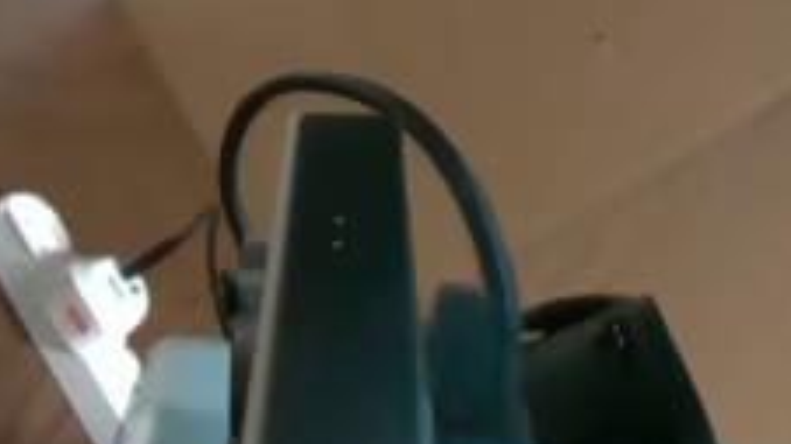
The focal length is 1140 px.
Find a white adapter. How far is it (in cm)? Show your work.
Pixel: (75, 295)
Edges: (31, 340), (137, 278)
Apparent size = √((137 − 31)² + (340 − 278)²) = 123 px
Actual size ≈ 7.0 cm
Distance from the camera = focal length × actual size ÷ apparent size = 1140 × 7.0 ÷ 123 = 64.9 cm
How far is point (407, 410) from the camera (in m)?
0.083
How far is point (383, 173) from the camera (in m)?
0.106
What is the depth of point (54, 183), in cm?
79.7
